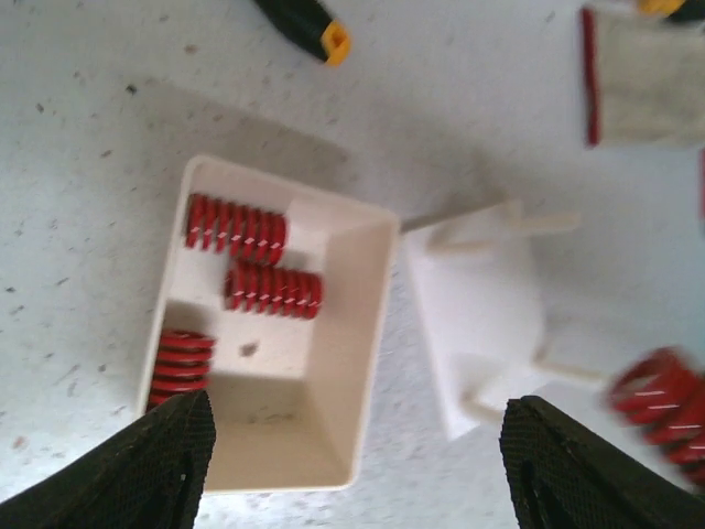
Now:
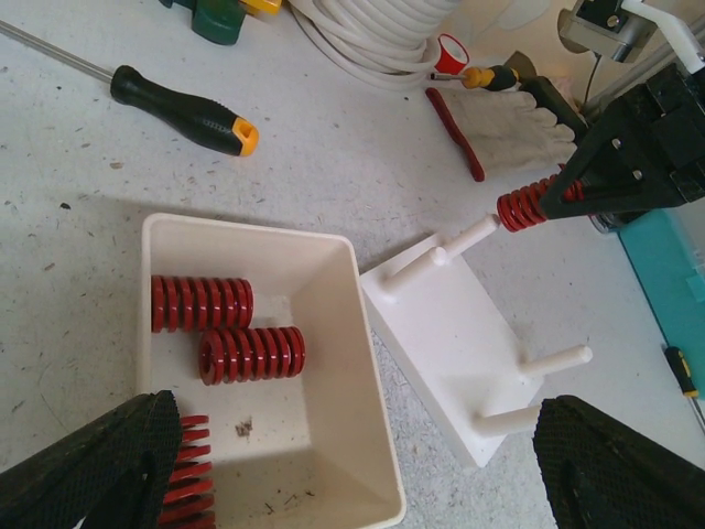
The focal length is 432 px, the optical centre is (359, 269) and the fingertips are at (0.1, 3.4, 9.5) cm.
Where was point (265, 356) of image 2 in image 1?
[282, 299]
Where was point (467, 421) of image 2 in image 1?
[456, 397]
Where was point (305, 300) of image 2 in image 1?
[340, 248]
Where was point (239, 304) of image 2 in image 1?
[271, 243]
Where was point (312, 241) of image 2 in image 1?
[356, 208]
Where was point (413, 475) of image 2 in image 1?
[388, 425]
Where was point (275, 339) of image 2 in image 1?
[297, 285]
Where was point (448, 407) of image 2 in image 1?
[444, 379]
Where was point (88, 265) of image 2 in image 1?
[143, 159]
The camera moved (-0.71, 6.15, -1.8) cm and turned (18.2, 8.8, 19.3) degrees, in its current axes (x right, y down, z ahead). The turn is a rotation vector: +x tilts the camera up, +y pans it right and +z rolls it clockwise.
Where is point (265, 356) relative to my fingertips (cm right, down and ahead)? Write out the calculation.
In image 1: (282, 299)
Lens distortion: small
Corrected for the turn = (282, 299) rotated by (-18.2, -8.8, -19.3) degrees = (243, 487)
Shift in y = 487 - 356 = 131 px
Pixels from centre = 487 - 269 = 218 px
Depth = (focal length × move down - pixels from centre × move ahead) / shift = (432 × 6.15 - 218 × (-1.8)) / 131 = (2656.8 - (-392.4)) / 131 = 3049.2 / 131 = 23.3 cm
Right of the camera = (x - centre x) × depth / focal length = (265 - 359) × 23.3 / 432 = -5.1 cm
Down from the camera = (y - centre y) × depth / focal length = (356 - 269) × 23.3 / 432 = 4.7 cm
From the fingertips = (right, down, depth) - fingertips = (-5.1, 4.7, 23.3) - (0.1, 3.4, 9.5) = (-5.2, 1.3, 13.8) cm
Would closing now pinch that exact spot? no
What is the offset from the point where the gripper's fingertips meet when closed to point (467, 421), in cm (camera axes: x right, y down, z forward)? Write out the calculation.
In image 1: (456, 397)
Lens distortion: small
Corrected for the turn = (456, 397) rotated by (-18.2, -8.8, -19.3) degrees = (463, 522)
Shift in y = 522 - 421 = 101 px
Pixels from centre = 522 - 269 = 253 px
Depth = (focal length × move down - pixels from centre × move ahead) / shift = (432 × 6.15 - 253 × (-1.8)) / 101 = (2656.8 - (-455.4)) / 101 = 3112.2 / 101 = 30.8 cm
Right of the camera = (x - centre x) × depth / focal length = (467 - 359) × 30.8 / 432 = 7.7 cm
Down from the camera = (y - centre y) × depth / focal length = (421 - 269) × 30.8 / 432 = 10.8 cm
From the fingertips = (right, down, depth) - fingertips = (7.7, 10.8, 30.8) - (0.1, 3.4, 9.5) = (7.6, 7.4, 21.3) cm
Would closing now pinch that exact spot? no
